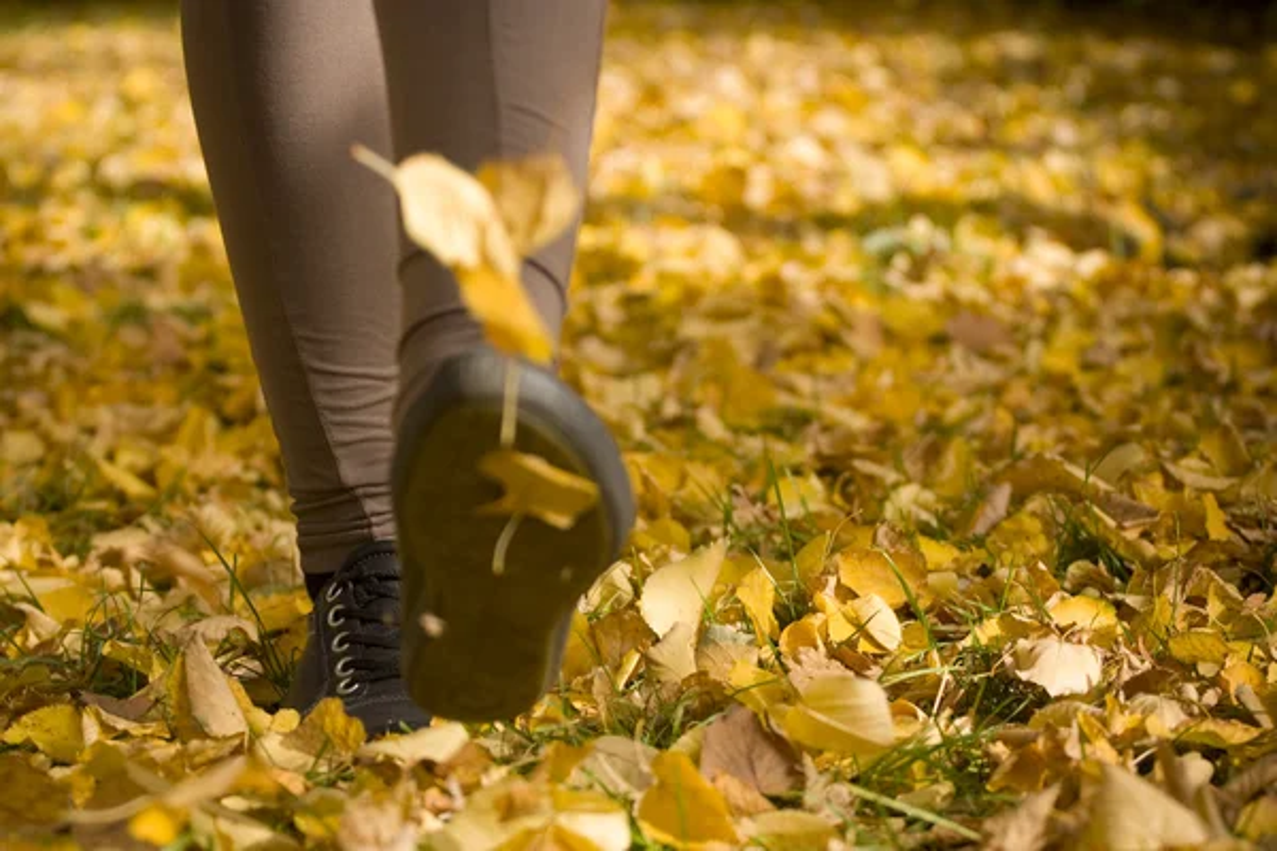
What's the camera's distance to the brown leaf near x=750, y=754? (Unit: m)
approximately 0.953 m
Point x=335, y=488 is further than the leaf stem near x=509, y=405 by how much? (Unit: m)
approximately 0.293 m
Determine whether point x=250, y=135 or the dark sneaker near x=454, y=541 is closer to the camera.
the dark sneaker near x=454, y=541
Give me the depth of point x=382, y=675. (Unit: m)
approximately 1.050 m
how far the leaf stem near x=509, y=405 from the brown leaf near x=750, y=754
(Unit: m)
approximately 0.254 m
